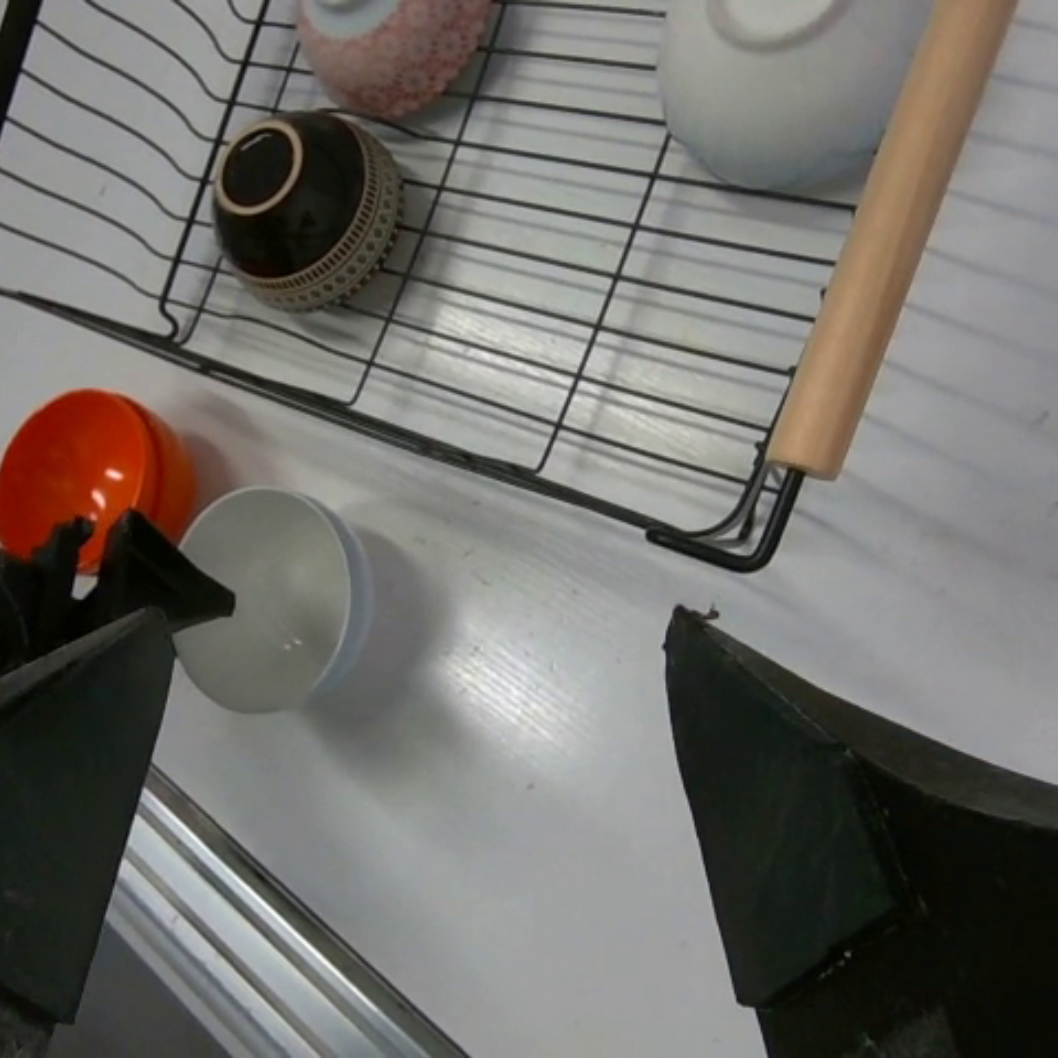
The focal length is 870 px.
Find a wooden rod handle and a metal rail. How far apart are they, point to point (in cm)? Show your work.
Wooden rod handle: at (882, 245), depth ≈ 21.2 cm
Metal rail: at (294, 951), depth ≈ 49.1 cm
Gap in the image plane ≈ 36.8 cm
Depth gap = 49.1 − 21.2 = 27.9 cm
Distance = √(gap in the image plane² + depth gap²) = √(36.8² + 27.9²) = 46.2 cm
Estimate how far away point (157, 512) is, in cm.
49.7
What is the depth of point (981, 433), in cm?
36.9
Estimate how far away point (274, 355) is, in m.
0.538
